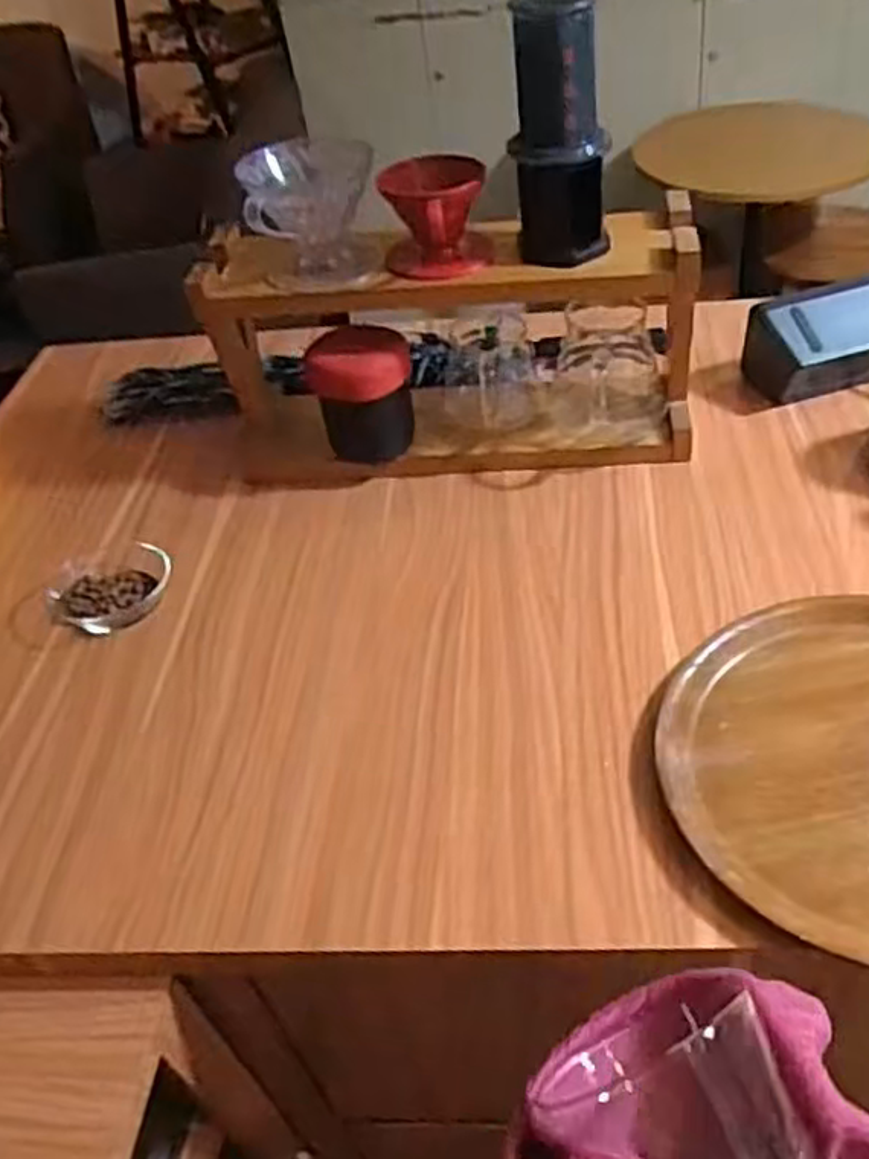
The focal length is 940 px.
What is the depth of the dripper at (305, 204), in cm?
80.1
